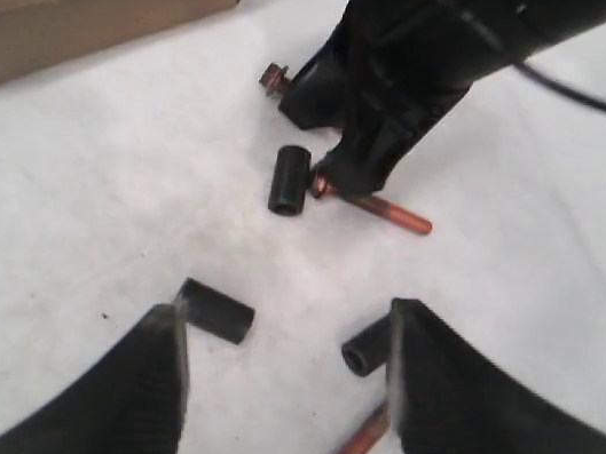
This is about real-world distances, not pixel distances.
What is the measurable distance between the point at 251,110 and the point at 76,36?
3.79 inches

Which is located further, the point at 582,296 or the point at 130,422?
the point at 582,296

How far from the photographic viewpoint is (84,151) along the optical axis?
0.27 m

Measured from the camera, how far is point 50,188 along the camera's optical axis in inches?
10.04

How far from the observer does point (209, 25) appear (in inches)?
12.56

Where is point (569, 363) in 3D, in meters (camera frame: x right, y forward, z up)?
(0.145, 0.324, -0.074)

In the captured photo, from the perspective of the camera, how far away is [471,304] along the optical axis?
315mm

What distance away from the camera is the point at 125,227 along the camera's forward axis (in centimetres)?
26.1

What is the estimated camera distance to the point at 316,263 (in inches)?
11.45

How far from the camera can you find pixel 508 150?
1.204 feet

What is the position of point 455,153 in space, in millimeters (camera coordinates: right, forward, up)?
(94, 350, 45)

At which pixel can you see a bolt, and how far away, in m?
[355,445], 0.264 m

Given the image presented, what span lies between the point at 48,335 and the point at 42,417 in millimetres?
174

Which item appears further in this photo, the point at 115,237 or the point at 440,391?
the point at 115,237

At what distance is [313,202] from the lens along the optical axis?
0.30m

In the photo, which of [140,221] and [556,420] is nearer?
[556,420]

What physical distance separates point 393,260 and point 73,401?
241 millimetres

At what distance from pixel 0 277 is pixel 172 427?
165 mm
